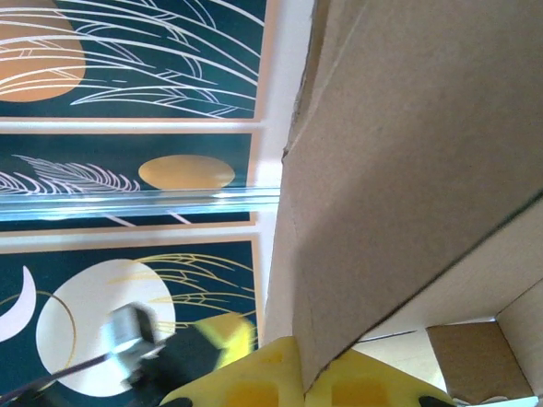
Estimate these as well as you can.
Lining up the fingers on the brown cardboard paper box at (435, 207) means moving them 2.0cm right and 4.9cm up.
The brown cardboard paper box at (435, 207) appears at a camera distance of 5.8cm.
